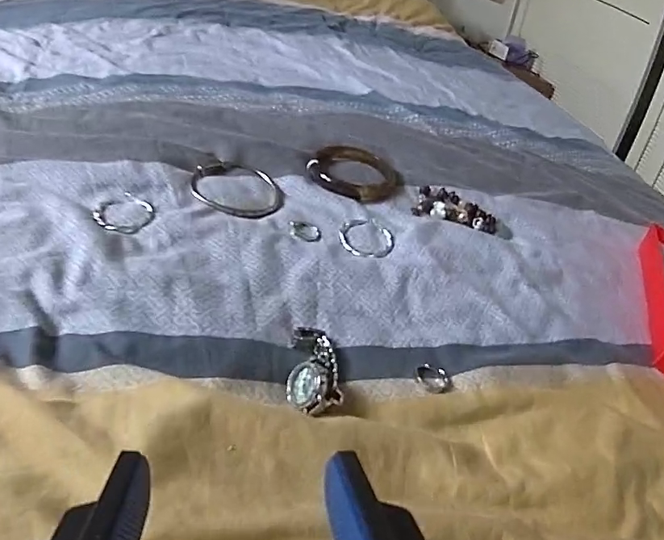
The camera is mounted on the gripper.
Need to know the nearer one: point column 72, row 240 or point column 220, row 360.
point column 220, row 360
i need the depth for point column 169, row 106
46.6 cm
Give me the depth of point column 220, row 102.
50.1 cm
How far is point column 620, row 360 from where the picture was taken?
32.7 cm
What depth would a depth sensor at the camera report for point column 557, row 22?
167.7 cm
